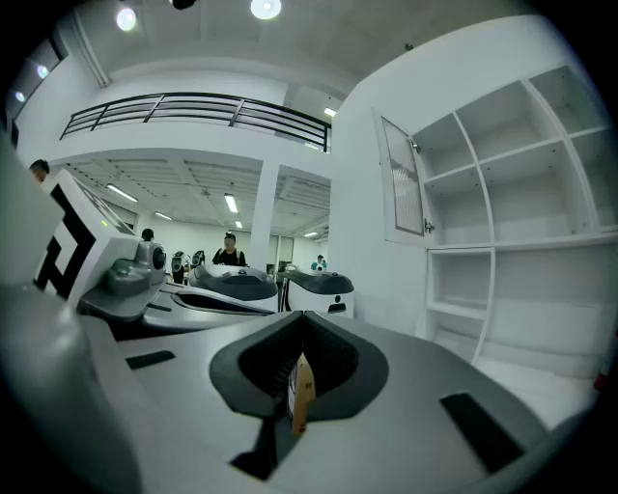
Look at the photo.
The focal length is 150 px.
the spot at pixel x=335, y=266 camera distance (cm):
172
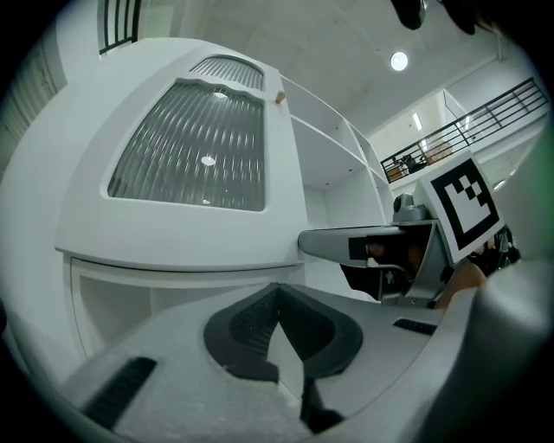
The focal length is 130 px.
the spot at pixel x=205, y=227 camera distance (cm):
12
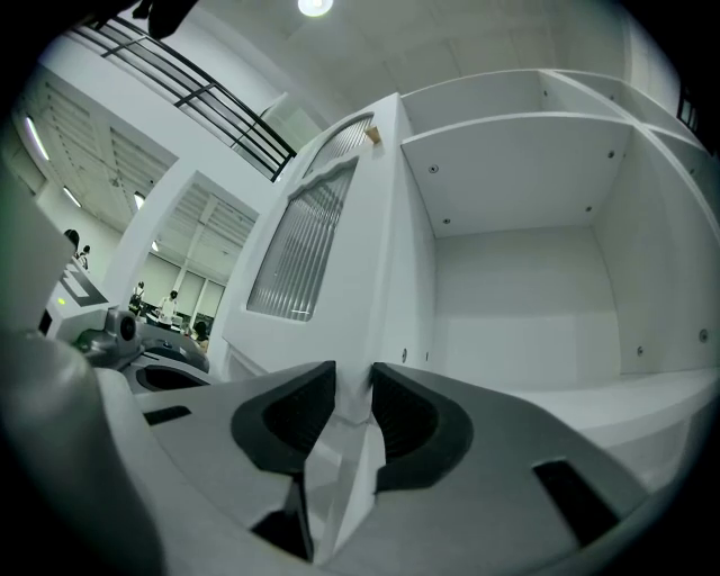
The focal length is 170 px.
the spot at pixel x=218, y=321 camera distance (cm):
113
